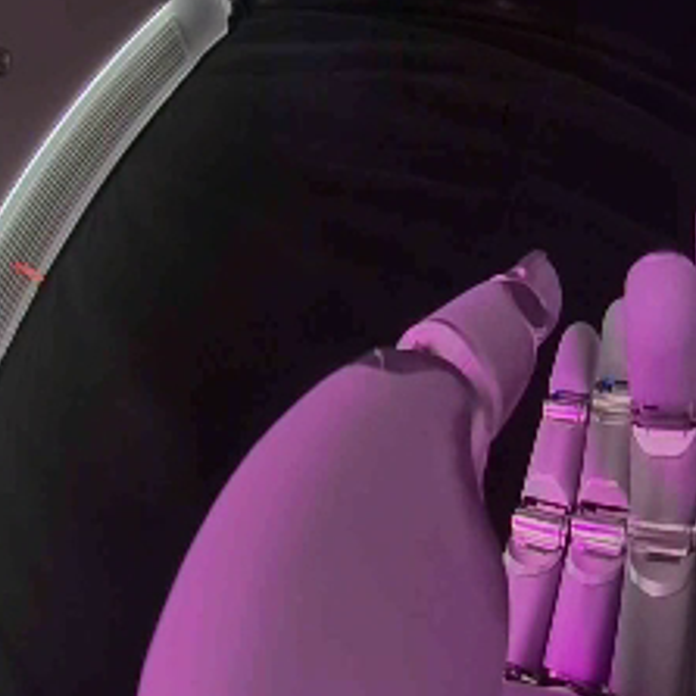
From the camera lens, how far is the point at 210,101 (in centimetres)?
115.6

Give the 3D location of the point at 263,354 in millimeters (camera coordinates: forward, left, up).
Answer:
(759, 150, -6)

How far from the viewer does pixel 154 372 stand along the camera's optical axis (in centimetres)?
82.0

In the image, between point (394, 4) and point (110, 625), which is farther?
point (394, 4)

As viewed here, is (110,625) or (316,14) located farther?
(316,14)

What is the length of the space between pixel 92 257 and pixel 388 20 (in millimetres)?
929

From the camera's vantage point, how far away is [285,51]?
1.16 metres

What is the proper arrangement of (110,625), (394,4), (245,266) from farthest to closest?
(394,4)
(245,266)
(110,625)

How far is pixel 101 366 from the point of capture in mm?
873

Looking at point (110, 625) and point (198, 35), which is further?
point (198, 35)

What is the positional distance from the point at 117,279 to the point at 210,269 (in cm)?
28.3

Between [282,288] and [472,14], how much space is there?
0.81 metres

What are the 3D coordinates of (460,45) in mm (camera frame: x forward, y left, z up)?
(973, -249, 629)

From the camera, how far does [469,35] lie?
3.223 feet

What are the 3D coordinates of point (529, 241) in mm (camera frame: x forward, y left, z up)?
(704, -314, 161)

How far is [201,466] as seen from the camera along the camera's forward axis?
28.00 inches

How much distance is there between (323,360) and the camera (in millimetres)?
720

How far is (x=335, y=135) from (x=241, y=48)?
0.58m

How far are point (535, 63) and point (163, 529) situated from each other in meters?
1.12

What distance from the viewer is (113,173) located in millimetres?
1171

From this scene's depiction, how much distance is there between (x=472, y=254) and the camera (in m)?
0.72

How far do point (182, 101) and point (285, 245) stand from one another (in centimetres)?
69.2

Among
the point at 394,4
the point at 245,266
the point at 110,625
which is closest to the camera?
the point at 110,625
